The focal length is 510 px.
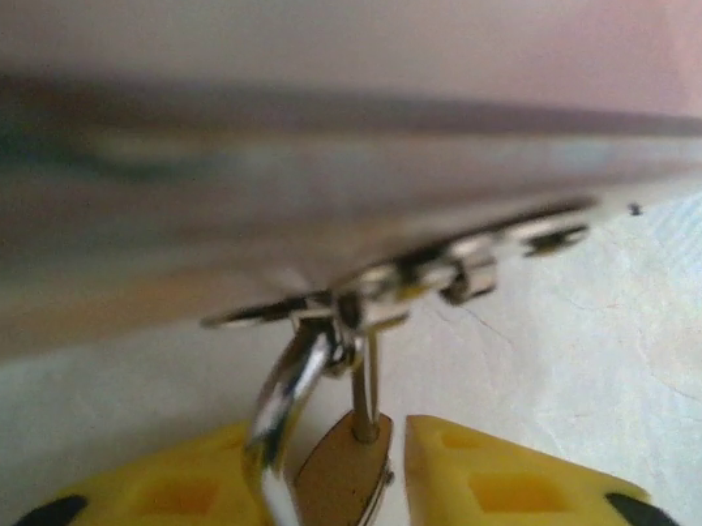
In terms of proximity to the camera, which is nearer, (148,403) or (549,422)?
(148,403)

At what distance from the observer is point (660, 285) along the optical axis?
0.771 ft

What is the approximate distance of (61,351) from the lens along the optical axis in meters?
0.081

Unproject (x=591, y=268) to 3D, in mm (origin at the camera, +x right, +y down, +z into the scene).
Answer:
(92, 2, 198)

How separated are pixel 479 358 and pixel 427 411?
0.085 ft

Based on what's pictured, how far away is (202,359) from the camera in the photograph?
0.096 m

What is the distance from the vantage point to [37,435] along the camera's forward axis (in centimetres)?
7.7

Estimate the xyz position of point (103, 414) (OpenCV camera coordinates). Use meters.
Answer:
(-0.041, 0.025, 0.084)

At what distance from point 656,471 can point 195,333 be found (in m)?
0.190

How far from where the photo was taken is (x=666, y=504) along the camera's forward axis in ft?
0.649

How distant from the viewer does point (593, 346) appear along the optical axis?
18.6 centimetres

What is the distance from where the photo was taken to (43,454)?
7.7 centimetres

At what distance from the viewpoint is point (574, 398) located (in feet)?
0.566

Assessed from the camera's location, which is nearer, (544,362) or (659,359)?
(544,362)

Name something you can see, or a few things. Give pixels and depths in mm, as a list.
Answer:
- small brass-bodied padlock [346, 490]: 87 mm

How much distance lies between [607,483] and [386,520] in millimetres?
61

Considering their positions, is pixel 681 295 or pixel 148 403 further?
pixel 681 295

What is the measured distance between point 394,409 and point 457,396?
2.3cm
